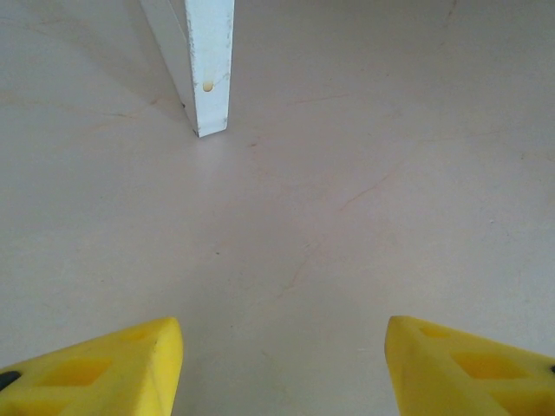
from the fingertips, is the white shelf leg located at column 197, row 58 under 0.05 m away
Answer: no
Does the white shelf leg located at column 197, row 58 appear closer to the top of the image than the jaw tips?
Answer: yes
